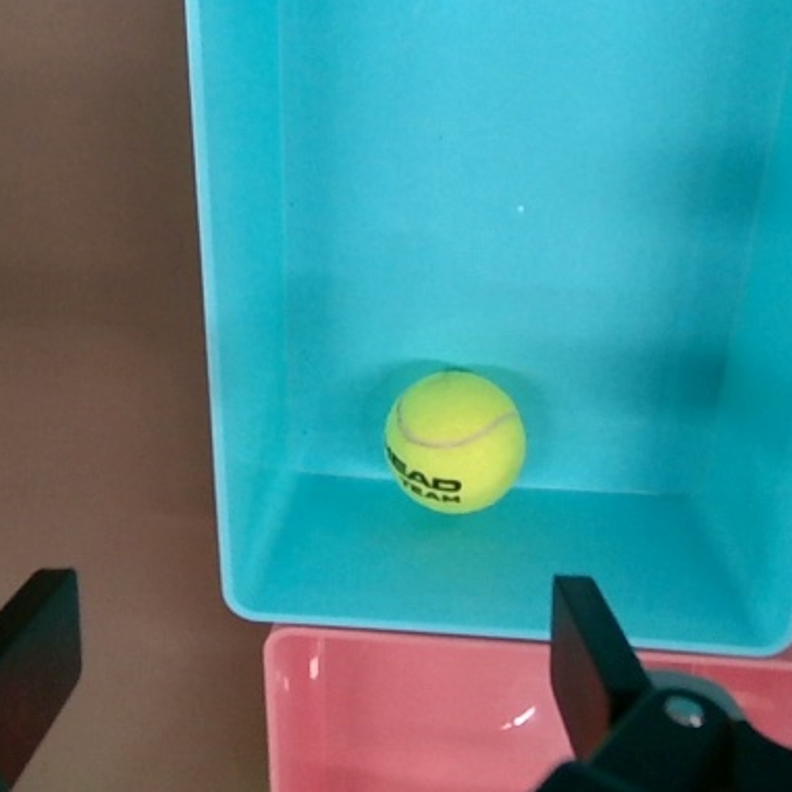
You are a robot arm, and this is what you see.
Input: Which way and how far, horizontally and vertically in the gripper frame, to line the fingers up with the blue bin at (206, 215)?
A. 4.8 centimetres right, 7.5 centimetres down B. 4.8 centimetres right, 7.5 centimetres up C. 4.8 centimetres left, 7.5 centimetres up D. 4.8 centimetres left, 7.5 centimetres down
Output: C.
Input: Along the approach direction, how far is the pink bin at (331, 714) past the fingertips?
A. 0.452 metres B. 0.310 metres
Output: B.
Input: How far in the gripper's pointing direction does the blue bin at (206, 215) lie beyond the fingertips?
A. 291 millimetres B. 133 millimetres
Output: B.
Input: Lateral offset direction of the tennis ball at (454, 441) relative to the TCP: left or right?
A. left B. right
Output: B.
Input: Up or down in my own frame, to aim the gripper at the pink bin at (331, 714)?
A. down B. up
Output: A.
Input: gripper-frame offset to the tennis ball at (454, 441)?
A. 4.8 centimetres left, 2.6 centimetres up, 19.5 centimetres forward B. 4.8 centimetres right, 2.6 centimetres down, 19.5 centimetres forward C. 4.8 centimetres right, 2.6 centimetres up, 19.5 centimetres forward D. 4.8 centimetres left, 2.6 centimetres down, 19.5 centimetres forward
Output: B.
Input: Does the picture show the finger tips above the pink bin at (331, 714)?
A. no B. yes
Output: B.
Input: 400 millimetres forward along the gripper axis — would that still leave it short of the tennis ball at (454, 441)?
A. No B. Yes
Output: A.
